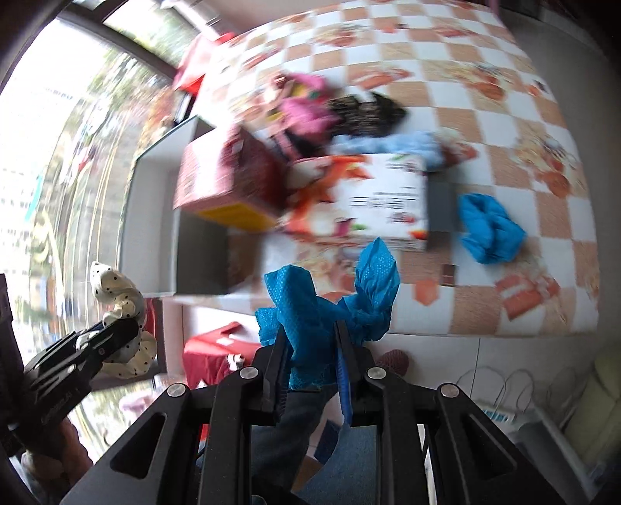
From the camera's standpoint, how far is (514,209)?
0.709ft

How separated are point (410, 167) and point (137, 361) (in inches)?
11.94

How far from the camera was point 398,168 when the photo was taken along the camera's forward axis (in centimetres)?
21.5

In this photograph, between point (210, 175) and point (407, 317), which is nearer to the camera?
point (210, 175)

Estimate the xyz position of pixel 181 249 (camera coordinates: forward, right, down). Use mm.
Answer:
(273, -167, -21)

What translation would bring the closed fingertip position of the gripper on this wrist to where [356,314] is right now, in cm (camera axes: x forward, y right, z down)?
(0.5, 2.4, -0.8)

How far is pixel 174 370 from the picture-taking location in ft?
3.521

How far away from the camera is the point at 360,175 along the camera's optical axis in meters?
0.228

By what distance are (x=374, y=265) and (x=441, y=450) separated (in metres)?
0.114

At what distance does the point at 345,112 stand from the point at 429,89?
0.147 m

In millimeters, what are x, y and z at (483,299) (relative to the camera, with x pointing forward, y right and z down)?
(223, 196, 39)

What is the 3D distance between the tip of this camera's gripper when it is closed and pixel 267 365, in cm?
4.4

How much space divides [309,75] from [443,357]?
0.892 metres

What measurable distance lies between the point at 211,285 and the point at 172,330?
1036 millimetres

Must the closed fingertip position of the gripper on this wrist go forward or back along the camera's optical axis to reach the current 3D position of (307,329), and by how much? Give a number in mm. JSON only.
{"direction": "back", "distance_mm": 30}

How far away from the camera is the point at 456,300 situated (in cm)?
23.6

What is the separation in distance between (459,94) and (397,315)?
34.2cm

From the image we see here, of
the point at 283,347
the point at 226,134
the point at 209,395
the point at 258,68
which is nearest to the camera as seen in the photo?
the point at 209,395

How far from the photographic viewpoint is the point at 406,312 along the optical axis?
0.839 ft

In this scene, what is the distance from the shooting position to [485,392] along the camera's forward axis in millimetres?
615

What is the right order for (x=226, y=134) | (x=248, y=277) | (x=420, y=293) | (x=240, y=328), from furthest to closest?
1. (x=240, y=328)
2. (x=248, y=277)
3. (x=420, y=293)
4. (x=226, y=134)

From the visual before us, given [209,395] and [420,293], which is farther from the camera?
[420,293]

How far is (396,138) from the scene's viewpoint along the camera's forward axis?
0.780ft

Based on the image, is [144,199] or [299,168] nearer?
[299,168]

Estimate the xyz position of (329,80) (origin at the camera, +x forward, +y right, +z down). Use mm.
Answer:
(325, 28, -321)

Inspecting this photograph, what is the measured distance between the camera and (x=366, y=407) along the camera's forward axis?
0.069 meters

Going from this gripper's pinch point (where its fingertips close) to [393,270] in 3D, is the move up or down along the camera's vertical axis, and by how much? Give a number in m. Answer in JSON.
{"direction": "up", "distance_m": 0.034}
